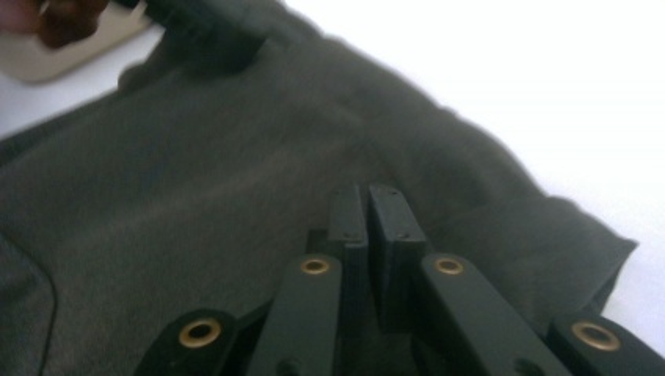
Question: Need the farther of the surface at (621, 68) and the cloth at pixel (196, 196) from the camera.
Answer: the surface at (621, 68)

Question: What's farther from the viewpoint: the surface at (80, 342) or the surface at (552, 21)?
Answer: the surface at (552, 21)

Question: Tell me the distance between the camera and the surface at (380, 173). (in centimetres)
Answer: about 14.6 centimeters

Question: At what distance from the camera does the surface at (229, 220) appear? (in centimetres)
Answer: about 13.8 centimeters

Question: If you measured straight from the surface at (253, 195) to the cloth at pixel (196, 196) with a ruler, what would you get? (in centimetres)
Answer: about 3.0 centimeters

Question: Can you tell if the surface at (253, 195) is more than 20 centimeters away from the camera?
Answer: no

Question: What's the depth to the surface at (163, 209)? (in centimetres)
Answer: about 15.3 centimeters

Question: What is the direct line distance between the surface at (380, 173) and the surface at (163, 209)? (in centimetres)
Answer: about 9.8 centimeters

